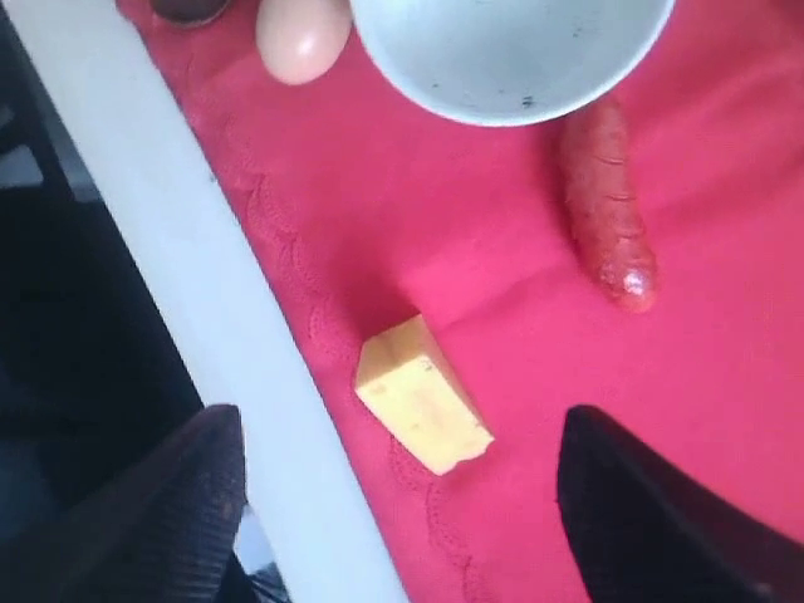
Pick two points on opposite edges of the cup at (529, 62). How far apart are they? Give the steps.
True size ≈ 10.1 cm
Edges: (374, 62), (637, 62)
Apparent size = 637 - 374 = 263 px
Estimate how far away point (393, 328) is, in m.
0.297
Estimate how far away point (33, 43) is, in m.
0.354
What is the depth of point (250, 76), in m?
0.319
